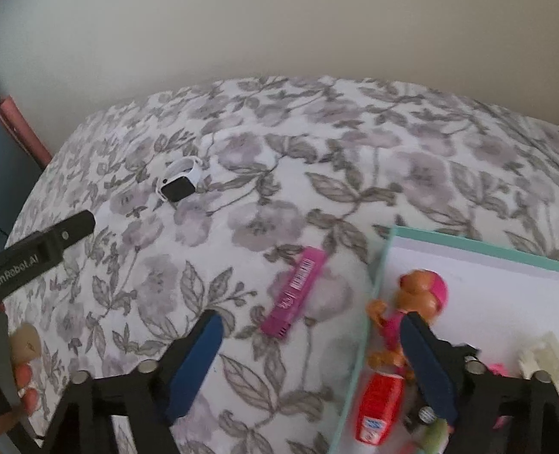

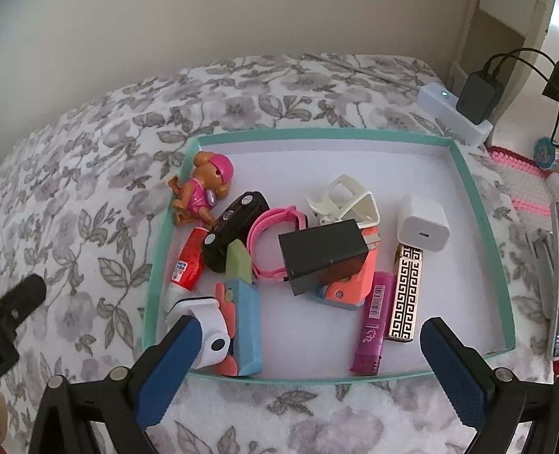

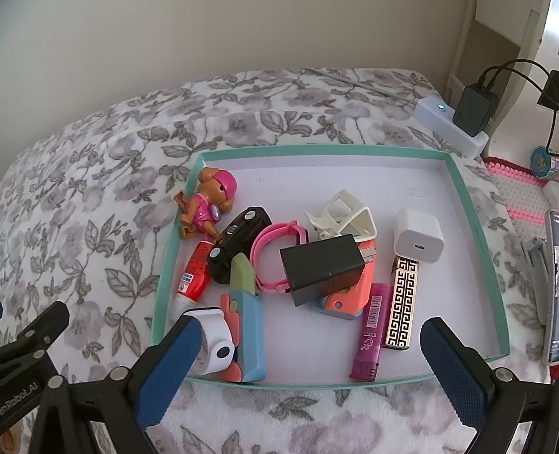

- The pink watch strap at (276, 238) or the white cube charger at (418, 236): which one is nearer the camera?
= white cube charger
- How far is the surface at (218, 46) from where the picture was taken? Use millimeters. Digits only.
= 446
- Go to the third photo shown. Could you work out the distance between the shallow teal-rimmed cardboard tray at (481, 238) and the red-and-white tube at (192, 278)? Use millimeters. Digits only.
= 269
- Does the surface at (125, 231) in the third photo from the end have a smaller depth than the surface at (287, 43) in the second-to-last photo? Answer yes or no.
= Yes.
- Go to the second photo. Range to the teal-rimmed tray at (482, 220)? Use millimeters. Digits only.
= 196
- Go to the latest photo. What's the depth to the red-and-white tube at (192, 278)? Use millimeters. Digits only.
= 216
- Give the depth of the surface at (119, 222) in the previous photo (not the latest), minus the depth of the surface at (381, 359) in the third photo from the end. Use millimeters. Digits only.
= 125
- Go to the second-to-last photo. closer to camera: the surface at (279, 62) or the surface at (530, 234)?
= surface at (530, 234)
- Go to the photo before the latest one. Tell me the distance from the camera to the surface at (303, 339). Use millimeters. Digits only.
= 187
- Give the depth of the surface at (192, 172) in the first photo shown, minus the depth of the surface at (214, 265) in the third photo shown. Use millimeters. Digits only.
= 81
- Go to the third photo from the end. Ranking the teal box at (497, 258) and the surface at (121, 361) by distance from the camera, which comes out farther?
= surface at (121, 361)
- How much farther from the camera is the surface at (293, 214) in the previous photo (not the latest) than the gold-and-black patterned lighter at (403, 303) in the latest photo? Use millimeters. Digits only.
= 35
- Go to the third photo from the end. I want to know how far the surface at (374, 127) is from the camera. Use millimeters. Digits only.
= 293
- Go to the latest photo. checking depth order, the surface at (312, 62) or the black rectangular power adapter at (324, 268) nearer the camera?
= black rectangular power adapter at (324, 268)
